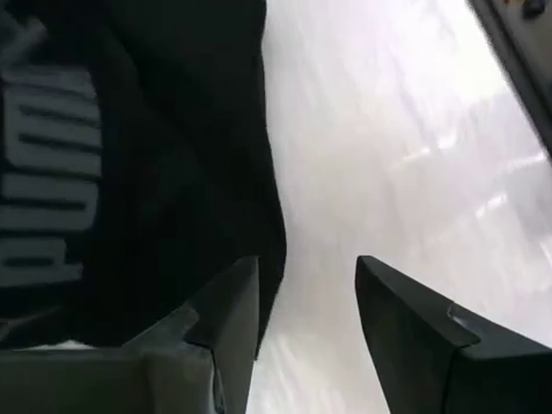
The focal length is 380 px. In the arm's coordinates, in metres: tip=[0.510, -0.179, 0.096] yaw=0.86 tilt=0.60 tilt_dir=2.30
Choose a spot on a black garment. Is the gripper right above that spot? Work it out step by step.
Black garment: pixel (160, 209)
Going straight down, the gripper lands at: (279, 288)
Offset right in the picture ≈ -0.058 m
Offset up in the picture ≈ 0.037 m
Picture right, in the arm's axes = (cos(yaw), sin(yaw)) = (cos(0.86), sin(0.86)) = (0.652, 0.758)
Picture up, in the arm's axes = (-sin(yaw), cos(yaw)) = (-0.758, 0.652)
Move = offset right × picture right + offset up × picture up = -0.058 × (0.652, 0.758) + 0.037 × (-0.758, 0.652) = (-0.066, -0.020) m
New position = tip + move = (0.510, -0.179) + (-0.066, -0.020) = (0.444, -0.199) m
Distance to move = √((-0.066)² + (-0.020)²) = 0.069 m
Lined up (within 0.02 m)? 0.069 ≥ 0.02, so no
